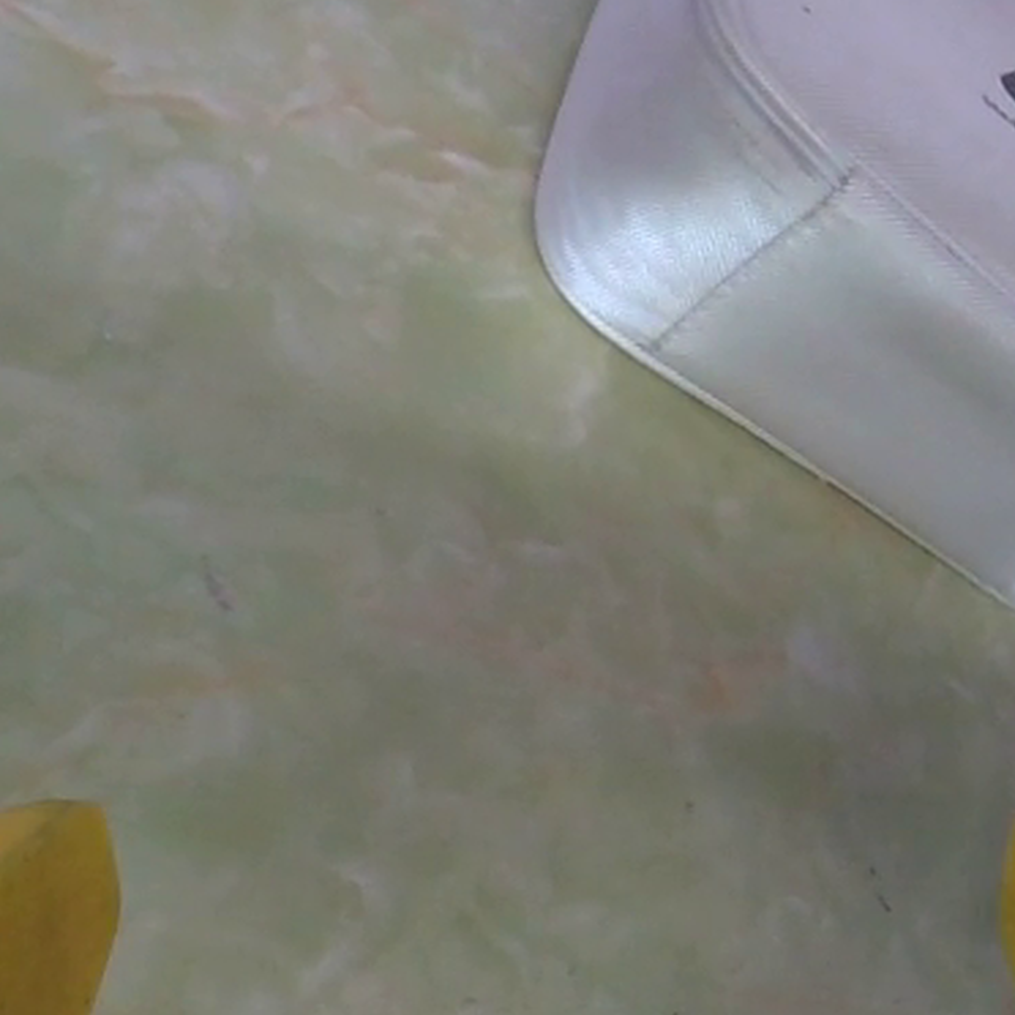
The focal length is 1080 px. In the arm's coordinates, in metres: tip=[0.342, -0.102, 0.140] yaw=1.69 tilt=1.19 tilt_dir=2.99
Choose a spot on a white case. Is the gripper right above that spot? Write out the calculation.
White case: at (953, 241)
Where the gripper would land: (145, 972)
Error right in the image: about 0.143 m
Error up in the image: about 0.176 m
Image right, in the arm's axes = (cos(yaw), sin(yaw)) = (cos(1.69), sin(1.69)) = (-0.119, 0.993)
Image up, in the arm's axes = (-sin(yaw), cos(yaw)) = (-0.993, -0.119)
Move = error right * image right + error up * image up = 0.143 * (-0.119, 0.993) + 0.176 * (-0.993, -0.119) = (-0.192, 0.121) m
New position = tip + move = (0.342, -0.102) + (-0.192, 0.121) = (0.150, 0.019) m
Length of the move = sqrt((-0.192)^2 + 0.121^2) = 0.227 m
Lined up (within 0.02 m)? 0.227 >= 0.02, so no
